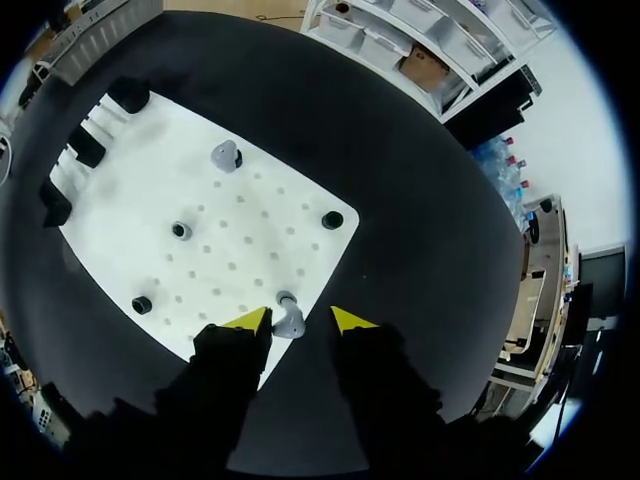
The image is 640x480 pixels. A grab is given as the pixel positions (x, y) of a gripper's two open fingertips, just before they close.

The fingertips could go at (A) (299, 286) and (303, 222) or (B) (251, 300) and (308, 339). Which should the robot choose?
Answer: B

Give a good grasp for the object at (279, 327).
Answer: [[253, 307], [313, 313]]

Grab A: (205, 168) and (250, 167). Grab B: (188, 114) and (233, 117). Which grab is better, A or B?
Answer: A

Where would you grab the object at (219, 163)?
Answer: [[200, 166], [255, 170]]

